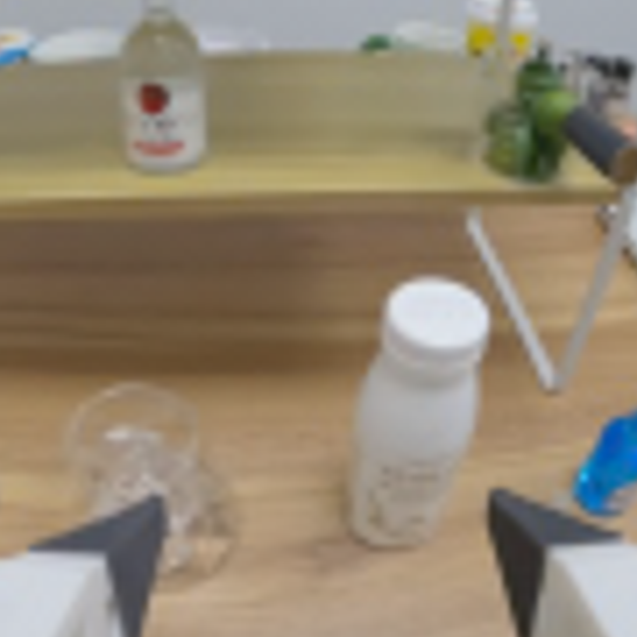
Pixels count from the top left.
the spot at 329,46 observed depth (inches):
78.2
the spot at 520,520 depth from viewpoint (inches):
4.5
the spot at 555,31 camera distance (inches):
78.9
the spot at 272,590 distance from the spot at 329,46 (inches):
79.0
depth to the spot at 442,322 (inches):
8.8
